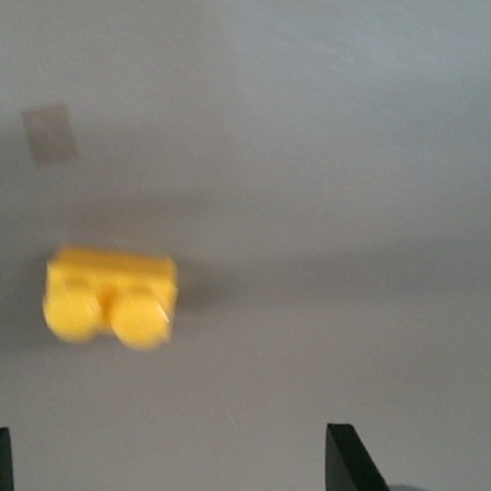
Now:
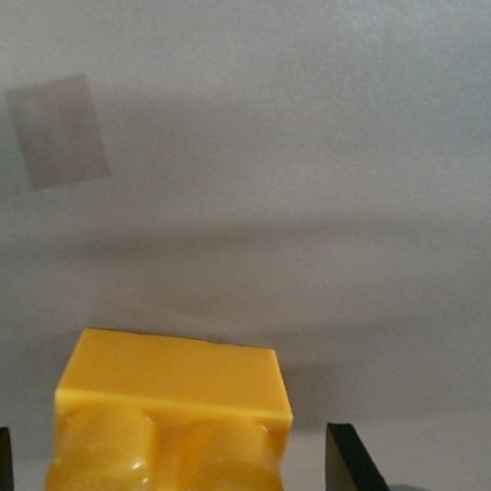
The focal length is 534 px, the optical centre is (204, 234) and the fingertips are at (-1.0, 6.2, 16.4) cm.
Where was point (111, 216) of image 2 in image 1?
[80, 181]
